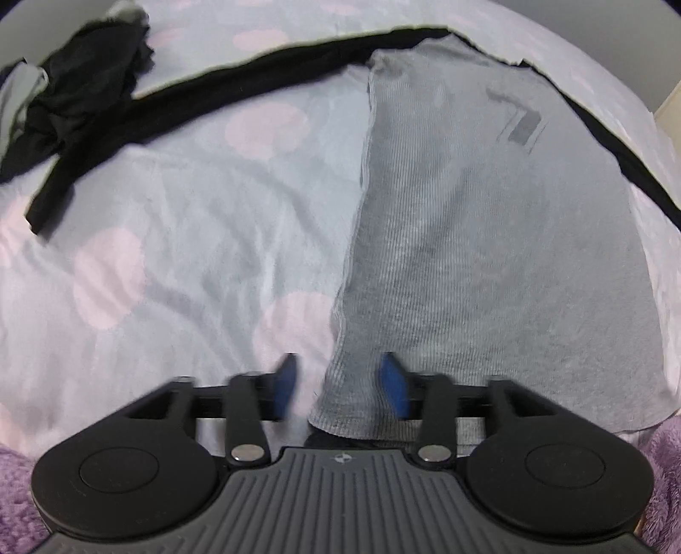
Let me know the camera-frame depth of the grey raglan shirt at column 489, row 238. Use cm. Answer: Approximately 21.6 centimetres.
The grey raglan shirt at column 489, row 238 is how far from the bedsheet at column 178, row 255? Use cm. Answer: Approximately 21.4 centimetres.
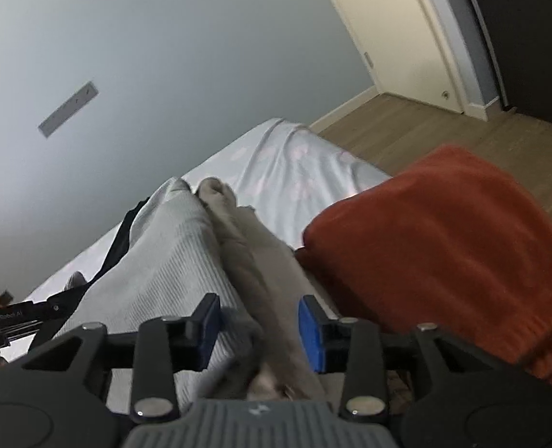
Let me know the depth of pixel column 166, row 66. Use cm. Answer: Approximately 176.5 centimetres.
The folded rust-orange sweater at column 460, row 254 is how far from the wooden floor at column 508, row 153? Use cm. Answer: Approximately 116.0 centimetres.
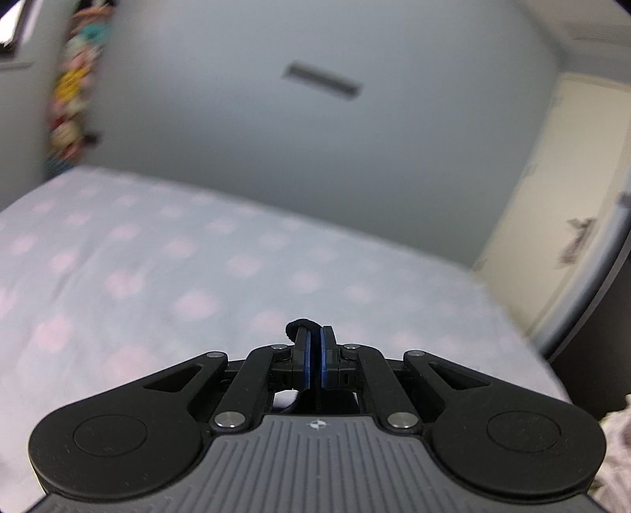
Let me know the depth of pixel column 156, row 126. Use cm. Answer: Approximately 137.4 centimetres.
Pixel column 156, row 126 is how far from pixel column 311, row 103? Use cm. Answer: Approximately 89.9 centimetres.
